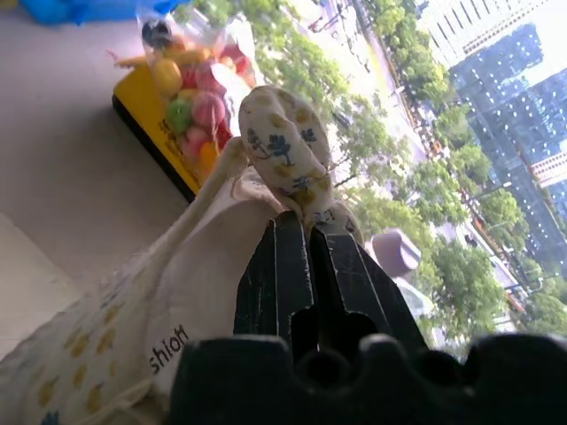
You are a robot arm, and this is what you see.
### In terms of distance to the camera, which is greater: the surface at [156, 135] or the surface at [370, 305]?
The surface at [156, 135].

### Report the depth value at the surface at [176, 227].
Around 12.5 cm.

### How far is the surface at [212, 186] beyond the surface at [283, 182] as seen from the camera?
Around 2.2 cm.

